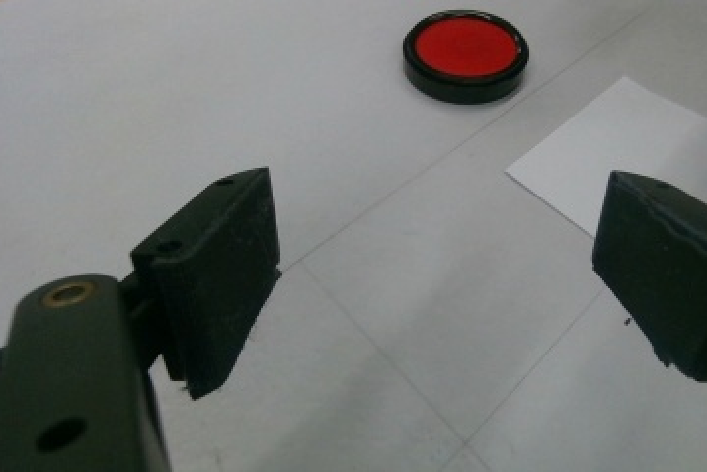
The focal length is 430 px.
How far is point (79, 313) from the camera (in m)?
0.064
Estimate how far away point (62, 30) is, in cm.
25.9
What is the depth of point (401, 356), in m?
0.150
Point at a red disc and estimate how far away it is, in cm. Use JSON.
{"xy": [465, 46], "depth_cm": 23.2}
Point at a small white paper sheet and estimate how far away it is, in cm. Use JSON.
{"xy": [634, 133], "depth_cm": 21.2}
